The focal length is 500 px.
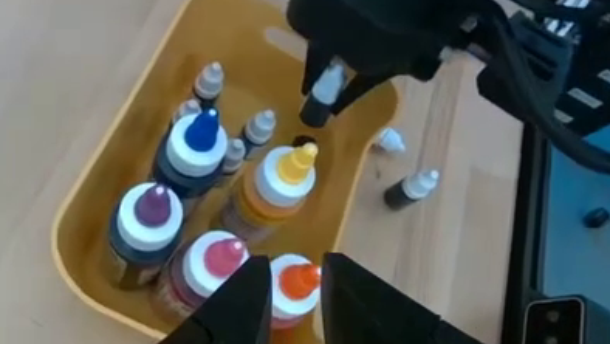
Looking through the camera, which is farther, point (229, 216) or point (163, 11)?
point (163, 11)

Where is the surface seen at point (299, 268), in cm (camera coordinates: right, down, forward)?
(-0.3, 4.3, 22.2)

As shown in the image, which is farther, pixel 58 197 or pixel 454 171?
pixel 454 171

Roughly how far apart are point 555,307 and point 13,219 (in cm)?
35.6

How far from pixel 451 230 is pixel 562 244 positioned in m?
1.406

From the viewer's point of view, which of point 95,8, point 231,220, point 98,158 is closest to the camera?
point 98,158

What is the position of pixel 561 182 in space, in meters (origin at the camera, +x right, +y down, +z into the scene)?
(0.816, 0.035, 1.741)

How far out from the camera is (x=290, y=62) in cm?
33.8

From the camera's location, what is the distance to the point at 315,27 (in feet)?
0.668

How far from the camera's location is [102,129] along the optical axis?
0.317 metres

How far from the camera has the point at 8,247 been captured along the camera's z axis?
26.4cm

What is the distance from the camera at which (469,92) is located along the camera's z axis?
474 millimetres

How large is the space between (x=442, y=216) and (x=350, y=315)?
0.336 metres

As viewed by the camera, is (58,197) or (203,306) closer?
(203,306)

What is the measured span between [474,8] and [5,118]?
0.268 m

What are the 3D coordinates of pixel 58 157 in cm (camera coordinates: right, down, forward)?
(-15.5, -1.0, 29.7)

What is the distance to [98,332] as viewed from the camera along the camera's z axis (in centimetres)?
26.8

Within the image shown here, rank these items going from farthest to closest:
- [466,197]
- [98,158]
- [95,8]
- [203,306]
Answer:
[466,197], [95,8], [98,158], [203,306]

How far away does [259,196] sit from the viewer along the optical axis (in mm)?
249

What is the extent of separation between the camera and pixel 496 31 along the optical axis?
21.8cm

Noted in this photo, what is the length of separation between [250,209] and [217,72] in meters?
0.103

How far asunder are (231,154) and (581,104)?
0.605m

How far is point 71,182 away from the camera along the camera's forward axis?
29.5cm
